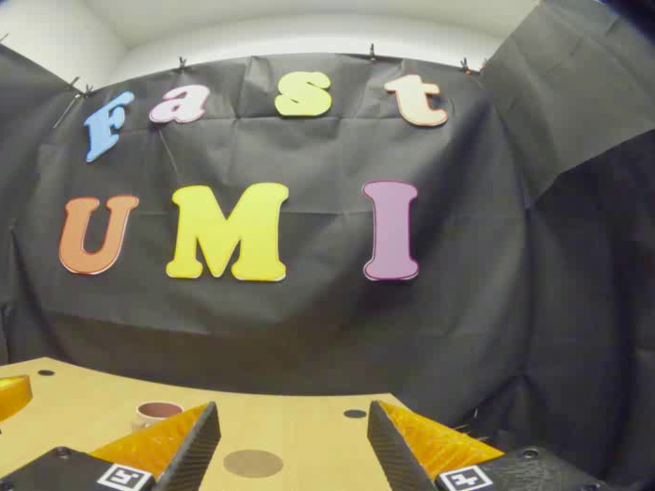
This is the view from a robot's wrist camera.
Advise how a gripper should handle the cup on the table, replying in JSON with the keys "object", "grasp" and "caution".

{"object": "cup", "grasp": "close the fingers gently around opposite sides of the body", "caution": "keep it upright in case there is something inside"}

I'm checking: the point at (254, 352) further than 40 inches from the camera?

no

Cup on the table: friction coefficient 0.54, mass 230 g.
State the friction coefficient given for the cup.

The cup's friction coefficient is given as 0.54.

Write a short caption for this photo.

Colorful letters spelling "Fast UMI" hang above a table in front of a gripper.

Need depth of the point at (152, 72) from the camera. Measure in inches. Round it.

about 42 inches

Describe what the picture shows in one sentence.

Two orange-and-black gripper fingers reach over a light wood-coloured table with a cup and a flat brown disc on it, while a black sheet behind carries colorful letters reading "Fast UMI".

